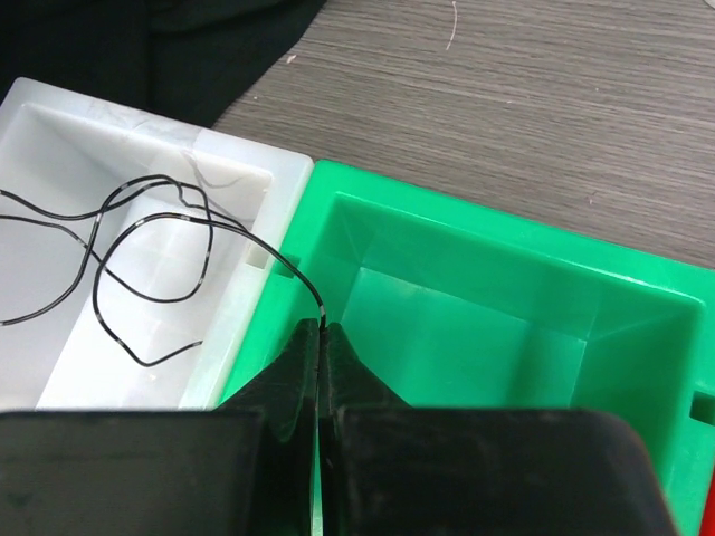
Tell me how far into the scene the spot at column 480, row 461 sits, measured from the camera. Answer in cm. 3.2 cm
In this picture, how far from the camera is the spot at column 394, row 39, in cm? 24.9 cm
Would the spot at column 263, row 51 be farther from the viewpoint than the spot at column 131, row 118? Yes
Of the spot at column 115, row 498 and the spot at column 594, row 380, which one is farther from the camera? The spot at column 594, row 380
